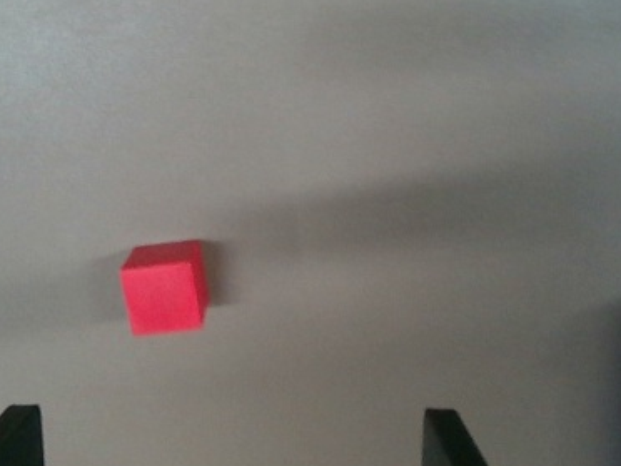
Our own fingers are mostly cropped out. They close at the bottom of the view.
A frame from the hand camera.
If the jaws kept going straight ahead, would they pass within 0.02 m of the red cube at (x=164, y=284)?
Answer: no
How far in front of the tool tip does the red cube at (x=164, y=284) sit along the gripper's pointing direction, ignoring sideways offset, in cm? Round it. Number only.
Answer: 14
